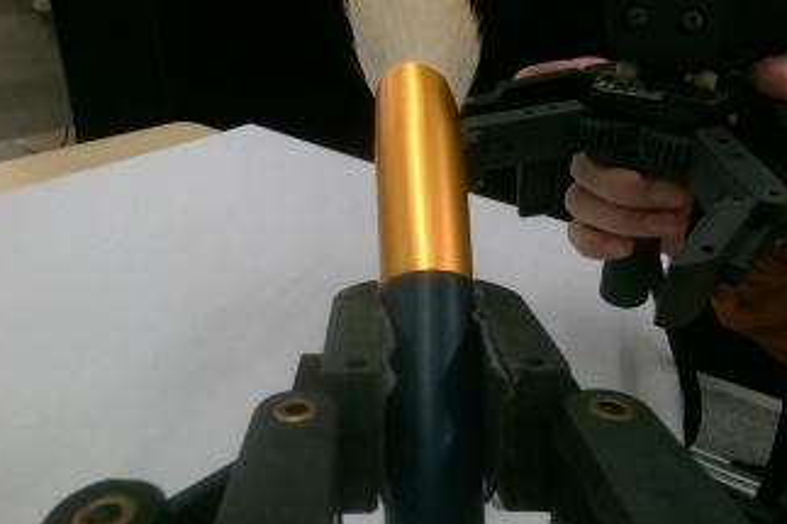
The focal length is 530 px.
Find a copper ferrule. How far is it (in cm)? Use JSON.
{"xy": [420, 159], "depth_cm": 8.9}
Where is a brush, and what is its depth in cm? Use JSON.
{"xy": [417, 35], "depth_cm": 10.2}
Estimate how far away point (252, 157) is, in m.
0.564
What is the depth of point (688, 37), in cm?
18.4
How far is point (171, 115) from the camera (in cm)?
145.0
